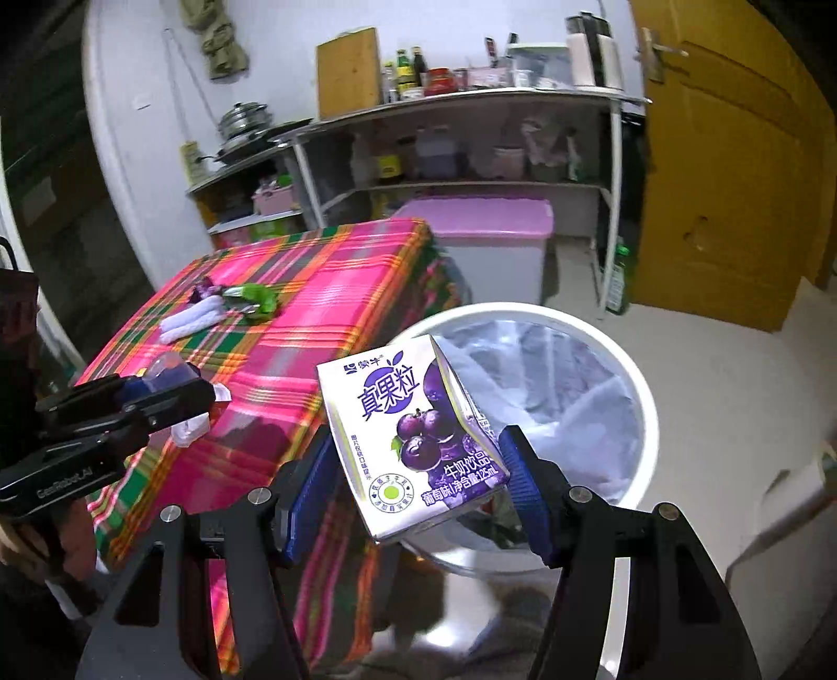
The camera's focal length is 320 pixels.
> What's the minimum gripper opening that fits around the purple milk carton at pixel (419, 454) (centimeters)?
To fit around the purple milk carton at pixel (419, 454), the fingers should spread 5.3 centimetres.
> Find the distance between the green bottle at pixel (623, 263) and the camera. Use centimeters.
Looking through the camera, the green bottle at pixel (623, 263) is about 83.7 centimetres away.
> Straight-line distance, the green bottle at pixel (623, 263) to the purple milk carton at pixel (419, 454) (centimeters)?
The straight-line distance between the green bottle at pixel (623, 263) and the purple milk carton at pixel (419, 454) is 102.9 centimetres.
